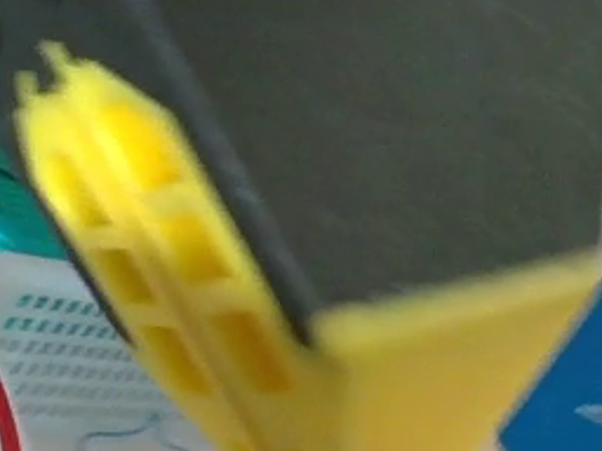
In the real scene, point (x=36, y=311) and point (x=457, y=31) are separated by 37 centimeters, point to point.
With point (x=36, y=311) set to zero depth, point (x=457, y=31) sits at -34 centimeters.
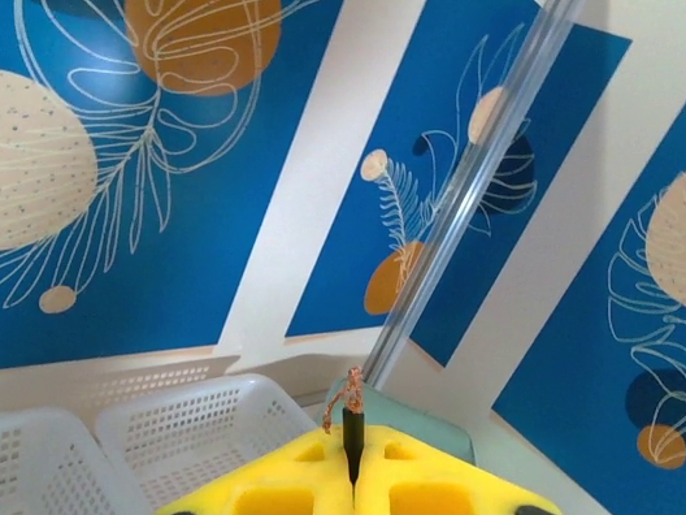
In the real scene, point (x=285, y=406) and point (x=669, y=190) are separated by 62 centimeters, point to point.
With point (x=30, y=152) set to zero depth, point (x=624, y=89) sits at 30 centimeters.
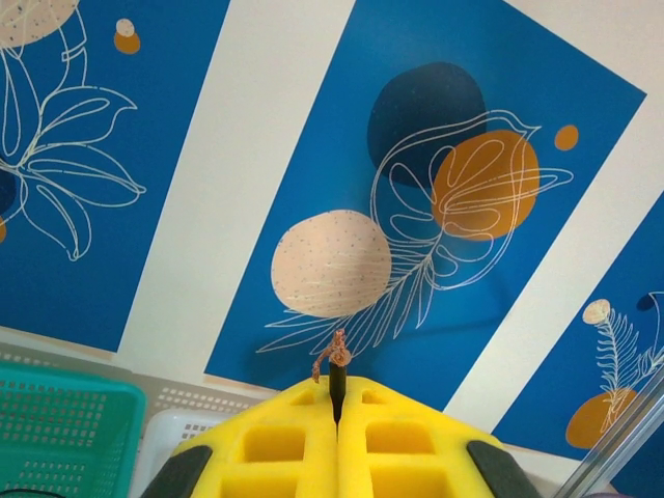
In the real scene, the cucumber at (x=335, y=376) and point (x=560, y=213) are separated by 62 centimeters, point to point.
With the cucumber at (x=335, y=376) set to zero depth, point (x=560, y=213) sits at 51 centimeters.
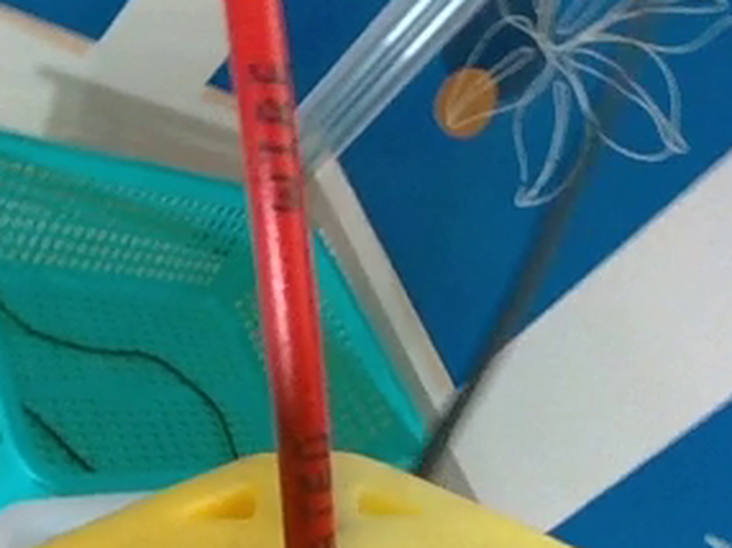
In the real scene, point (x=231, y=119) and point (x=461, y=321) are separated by 27 centimeters, point to point.
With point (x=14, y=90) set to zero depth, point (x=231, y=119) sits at 12 centimeters.
